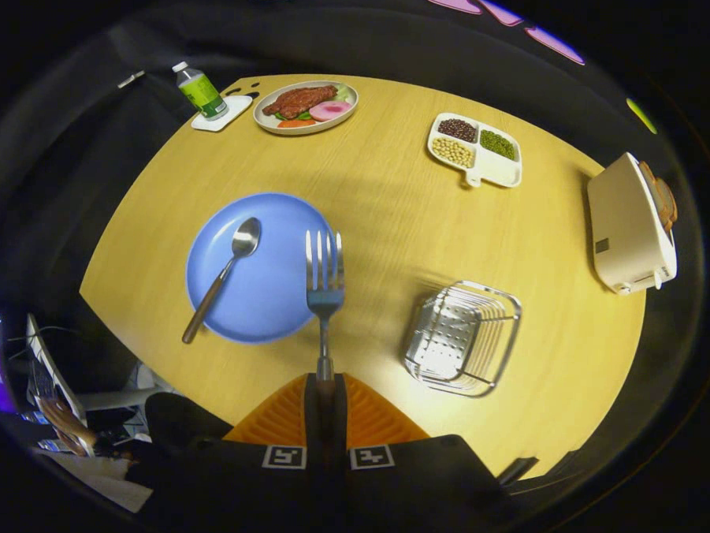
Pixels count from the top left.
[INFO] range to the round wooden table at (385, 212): 13 in.
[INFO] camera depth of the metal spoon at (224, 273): 12 in.
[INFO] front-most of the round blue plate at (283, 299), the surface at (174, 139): The round blue plate at (283, 299).
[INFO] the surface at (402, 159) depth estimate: 14 in.
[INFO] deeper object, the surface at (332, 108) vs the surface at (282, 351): The surface at (332, 108).
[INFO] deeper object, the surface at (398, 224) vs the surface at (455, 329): The surface at (398, 224).
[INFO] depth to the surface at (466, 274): 11 in.
